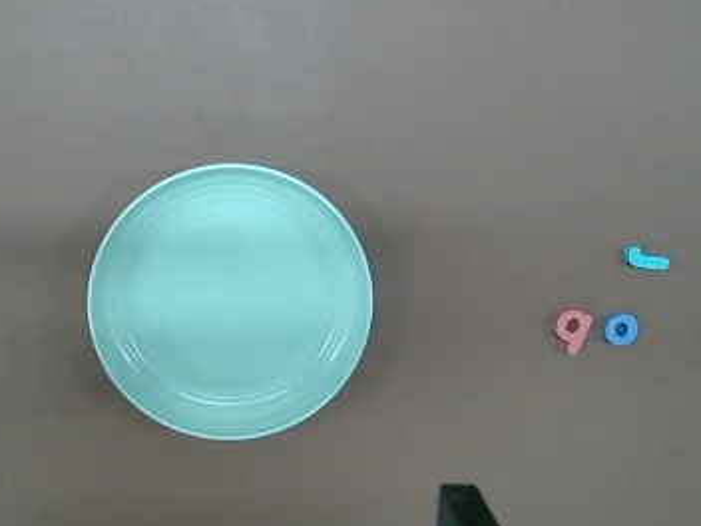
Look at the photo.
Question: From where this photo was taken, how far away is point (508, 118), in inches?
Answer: Roughly 22.3 in from the viewpoint.

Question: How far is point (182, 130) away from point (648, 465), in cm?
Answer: Just about 44.5 cm.

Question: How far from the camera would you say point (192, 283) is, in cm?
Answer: 54.9 cm or so.

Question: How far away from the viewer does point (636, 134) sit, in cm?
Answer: It's 58.6 cm away.

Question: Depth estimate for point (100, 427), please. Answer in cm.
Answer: 56.2 cm.

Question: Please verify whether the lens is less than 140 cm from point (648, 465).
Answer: yes

